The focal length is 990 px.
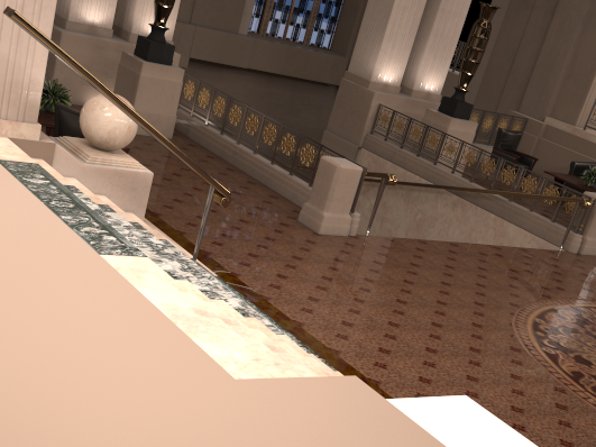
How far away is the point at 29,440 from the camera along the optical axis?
3.59 meters

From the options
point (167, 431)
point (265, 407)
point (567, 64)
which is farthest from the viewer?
point (567, 64)

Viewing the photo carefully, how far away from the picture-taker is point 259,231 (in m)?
11.0

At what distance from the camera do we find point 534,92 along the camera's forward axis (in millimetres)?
21451

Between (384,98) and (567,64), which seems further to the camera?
(567,64)

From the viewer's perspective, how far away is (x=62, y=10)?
14.9 m

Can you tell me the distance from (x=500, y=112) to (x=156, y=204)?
12942 millimetres

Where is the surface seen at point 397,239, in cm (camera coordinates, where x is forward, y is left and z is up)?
(1245, -123, -21)

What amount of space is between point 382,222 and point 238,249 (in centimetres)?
778

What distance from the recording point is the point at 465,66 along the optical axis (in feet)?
57.8

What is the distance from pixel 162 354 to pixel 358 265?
628 centimetres

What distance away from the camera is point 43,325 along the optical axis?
4.64m

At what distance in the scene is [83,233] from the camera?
614 cm

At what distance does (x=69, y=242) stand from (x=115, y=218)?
5.43 feet

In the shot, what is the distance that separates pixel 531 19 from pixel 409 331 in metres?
14.2

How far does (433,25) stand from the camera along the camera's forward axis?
18650 millimetres

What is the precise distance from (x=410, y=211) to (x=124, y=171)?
9.20 metres

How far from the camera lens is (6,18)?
25.0ft

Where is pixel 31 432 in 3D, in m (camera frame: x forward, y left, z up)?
(3.65, 1.01, -0.78)

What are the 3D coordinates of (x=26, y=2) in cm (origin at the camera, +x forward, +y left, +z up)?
(767, 202, 161)

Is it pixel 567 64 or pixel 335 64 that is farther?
pixel 335 64

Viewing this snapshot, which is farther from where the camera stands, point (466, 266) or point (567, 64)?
point (567, 64)

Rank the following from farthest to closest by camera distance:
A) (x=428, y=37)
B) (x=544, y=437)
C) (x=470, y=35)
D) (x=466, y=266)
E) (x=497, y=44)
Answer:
(x=497, y=44)
(x=428, y=37)
(x=470, y=35)
(x=466, y=266)
(x=544, y=437)
